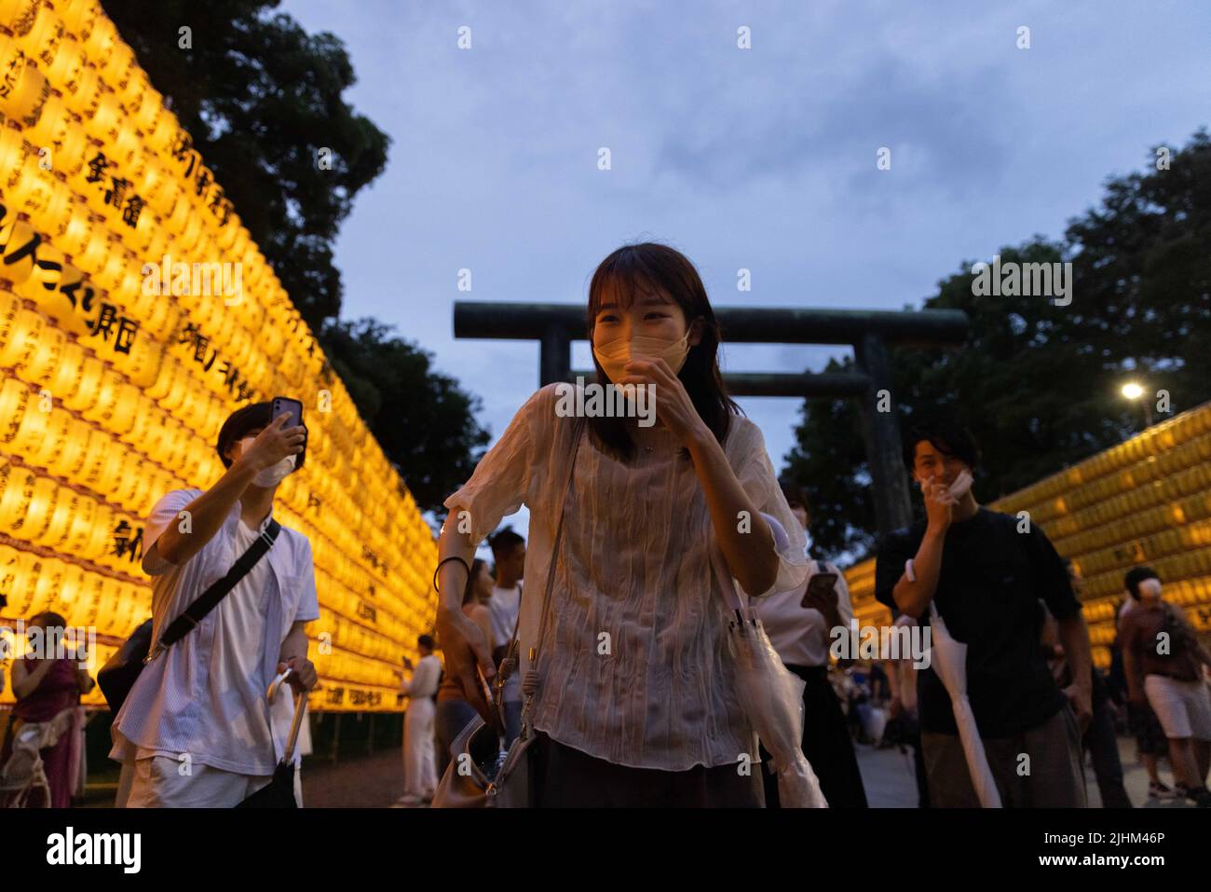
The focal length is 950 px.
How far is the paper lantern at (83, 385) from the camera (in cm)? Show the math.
Endpoints: (99, 360), (74, 411)
Physical span ≈ 33.2 cm
Apparent span = √((99 − 74)² + (411 − 360)²) = 57 px
Distance from the camera = focal length × physical span ÷ apparent span = 950 × 33.2 ÷ 57 = 553.3 cm
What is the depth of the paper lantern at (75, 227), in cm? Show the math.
Endpoints: (86, 207), (65, 254)
Physical span ≈ 30.4 cm
Apparent span = √((86 − 65)² + (254 − 207)²) = 51 px
Distance from the camera = focal length × physical span ÷ apparent span = 950 × 30.4 ÷ 51 = 566.3 cm
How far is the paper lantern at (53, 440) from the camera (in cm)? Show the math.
Endpoints: (68, 412), (41, 468)
Physical span ≈ 34.9 cm
Apparent span = √((68 − 41)² + (468 − 412)²) = 62 px
Distance from the camera = focal length × physical span ÷ apparent span = 950 × 34.9 ÷ 62 = 534.8 cm
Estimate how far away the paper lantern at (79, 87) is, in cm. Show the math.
Endpoints: (91, 67), (74, 112)
Physical span ≈ 29.0 cm
Apparent span = √((91 − 74)² + (112 − 67)²) = 48 px
Distance from the camera = focal length × physical span ÷ apparent span = 950 × 29.0 ÷ 48 = 574.0 cm
